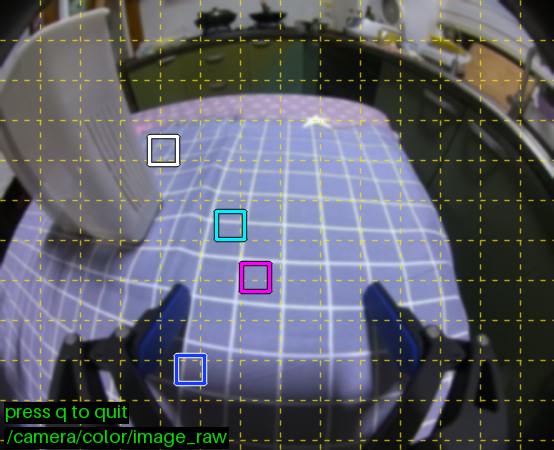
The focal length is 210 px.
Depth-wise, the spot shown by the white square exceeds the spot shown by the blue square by 12 centimetres.
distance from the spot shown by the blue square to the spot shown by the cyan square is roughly 10 centimetres
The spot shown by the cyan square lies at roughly 14 centimetres from the camera.
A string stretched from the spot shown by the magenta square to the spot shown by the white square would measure 19 centimetres.
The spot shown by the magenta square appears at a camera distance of 12 centimetres.
